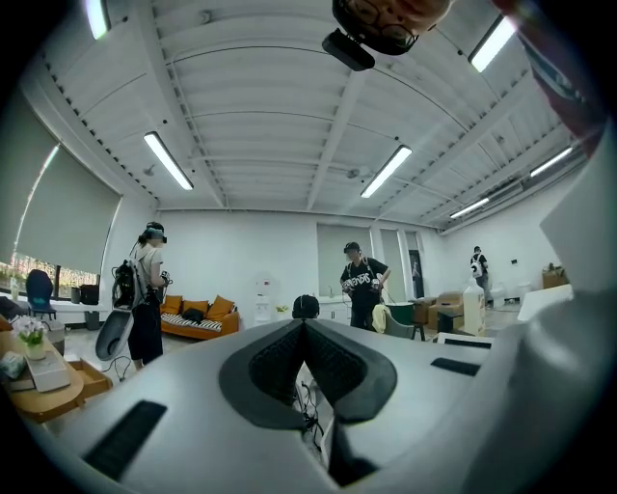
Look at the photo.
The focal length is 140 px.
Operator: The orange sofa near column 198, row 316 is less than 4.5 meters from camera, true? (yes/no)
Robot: yes
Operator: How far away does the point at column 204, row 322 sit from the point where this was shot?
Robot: approx. 1.94 meters
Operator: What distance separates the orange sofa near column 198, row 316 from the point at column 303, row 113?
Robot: approx. 3.26 meters
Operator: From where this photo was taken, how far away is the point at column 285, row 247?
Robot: approx. 3.03 meters
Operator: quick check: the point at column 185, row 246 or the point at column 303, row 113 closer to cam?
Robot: the point at column 303, row 113
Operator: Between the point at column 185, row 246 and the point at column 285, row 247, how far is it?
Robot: approx. 2.22 meters
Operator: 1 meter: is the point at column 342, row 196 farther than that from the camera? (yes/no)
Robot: yes
